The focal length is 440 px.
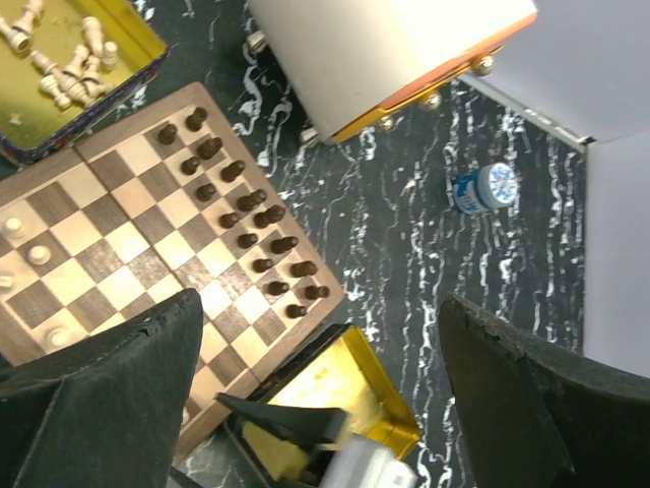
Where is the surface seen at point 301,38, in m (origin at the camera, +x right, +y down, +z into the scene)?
(-0.022, -0.190, 0.406)

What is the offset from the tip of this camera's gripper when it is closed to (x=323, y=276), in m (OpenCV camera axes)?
(0.000, 0.018, 0.359)

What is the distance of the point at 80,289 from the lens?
38.0 cm

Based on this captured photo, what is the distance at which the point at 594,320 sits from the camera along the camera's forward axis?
32.45 inches

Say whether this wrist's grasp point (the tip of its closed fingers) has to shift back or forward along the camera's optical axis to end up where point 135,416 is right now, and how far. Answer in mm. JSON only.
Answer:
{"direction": "back", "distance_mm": 54}

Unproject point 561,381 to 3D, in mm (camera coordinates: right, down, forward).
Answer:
(40, 23, 74)

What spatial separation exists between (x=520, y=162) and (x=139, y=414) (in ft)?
2.634

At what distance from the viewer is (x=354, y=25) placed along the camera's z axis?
14.36 inches

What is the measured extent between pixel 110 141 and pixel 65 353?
368 mm

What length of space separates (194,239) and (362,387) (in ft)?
0.901

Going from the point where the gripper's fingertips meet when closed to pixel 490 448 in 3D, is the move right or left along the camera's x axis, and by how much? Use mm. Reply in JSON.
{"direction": "right", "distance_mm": 41}

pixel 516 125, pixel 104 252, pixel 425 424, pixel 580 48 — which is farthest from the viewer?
pixel 516 125

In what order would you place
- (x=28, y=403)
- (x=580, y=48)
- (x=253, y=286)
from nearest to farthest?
(x=28, y=403), (x=253, y=286), (x=580, y=48)

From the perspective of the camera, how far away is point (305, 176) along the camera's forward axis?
542 millimetres

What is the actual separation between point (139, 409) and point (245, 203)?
36.8cm

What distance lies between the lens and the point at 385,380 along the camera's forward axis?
0.513m

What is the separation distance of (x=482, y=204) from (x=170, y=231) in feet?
1.441

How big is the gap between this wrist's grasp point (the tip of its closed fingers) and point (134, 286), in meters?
0.307

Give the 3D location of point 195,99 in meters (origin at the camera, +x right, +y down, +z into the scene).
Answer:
(-0.134, -0.150, 0.455)

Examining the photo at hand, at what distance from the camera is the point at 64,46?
41.3cm

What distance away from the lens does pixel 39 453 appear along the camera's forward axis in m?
0.064

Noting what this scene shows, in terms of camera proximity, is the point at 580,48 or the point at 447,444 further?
the point at 580,48

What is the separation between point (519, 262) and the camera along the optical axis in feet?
2.424

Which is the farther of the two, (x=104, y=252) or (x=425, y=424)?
(x=425, y=424)

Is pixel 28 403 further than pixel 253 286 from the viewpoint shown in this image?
No

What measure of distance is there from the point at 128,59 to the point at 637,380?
0.482 metres

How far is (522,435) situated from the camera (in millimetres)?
86
